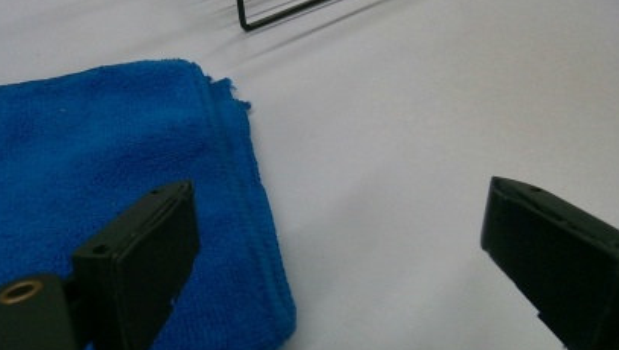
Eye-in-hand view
Which of the spot at [397, 299] and the spot at [572, 154] is at the front, depth-wise?
1: the spot at [572, 154]
2: the spot at [397, 299]
2
Between the spot at [72, 140] and the spot at [572, 120], which is further from where the shot was taken?
1: the spot at [72, 140]
2: the spot at [572, 120]
2
Tell me whether the spot at [20, 318] is closer to the camera than the spot at [70, 200].
1: Yes
2: No
1
For the log: distance between the spot at [72, 140] and the spot at [572, 154]?
1: 393 mm
2: 274 mm
3: 191 mm
2
How far away does the spot at [105, 163] sit from the point where this was shot?
1: 298 mm
2: 161 mm
3: 553 mm
2
What is the true 3D distance from the spot at [572, 120] to the spot at [20, 318]?
1: 262 mm
2: 140 mm
1
